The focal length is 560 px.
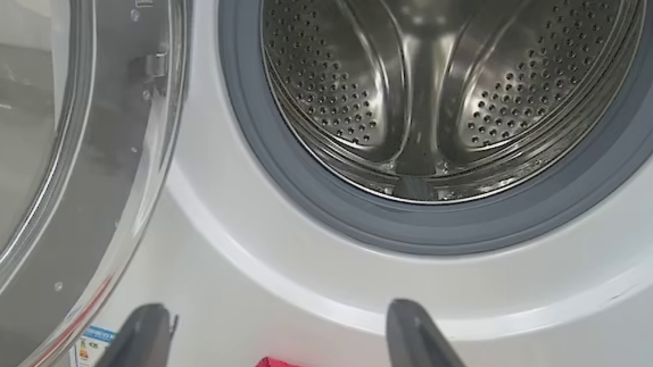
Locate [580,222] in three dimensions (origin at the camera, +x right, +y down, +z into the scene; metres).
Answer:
(0.208, 0.033, 0.467)

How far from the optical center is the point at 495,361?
0.51m

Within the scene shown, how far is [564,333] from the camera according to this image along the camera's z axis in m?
0.48

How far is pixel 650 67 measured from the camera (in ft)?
1.37

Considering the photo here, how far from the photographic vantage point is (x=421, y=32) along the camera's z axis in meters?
0.79

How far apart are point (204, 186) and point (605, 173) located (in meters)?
0.33

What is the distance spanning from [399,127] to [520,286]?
1.260ft

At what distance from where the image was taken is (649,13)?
40.8 centimetres

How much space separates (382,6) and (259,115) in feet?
1.26

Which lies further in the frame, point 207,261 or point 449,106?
point 449,106

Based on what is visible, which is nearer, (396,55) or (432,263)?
(432,263)

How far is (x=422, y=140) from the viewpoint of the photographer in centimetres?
82.2

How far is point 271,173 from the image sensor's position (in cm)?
48.8

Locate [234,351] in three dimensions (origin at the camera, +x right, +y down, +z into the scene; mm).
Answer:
(-92, 173, 548)

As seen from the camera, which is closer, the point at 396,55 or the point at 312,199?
the point at 312,199

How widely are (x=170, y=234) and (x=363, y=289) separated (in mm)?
189

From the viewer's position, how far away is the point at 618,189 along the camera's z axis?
454 mm

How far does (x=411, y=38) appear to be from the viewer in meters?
0.79

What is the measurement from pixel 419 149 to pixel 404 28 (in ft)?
0.54

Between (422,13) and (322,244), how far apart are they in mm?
409

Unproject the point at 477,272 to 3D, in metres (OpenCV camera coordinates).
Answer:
(0.134, 0.080, 0.496)
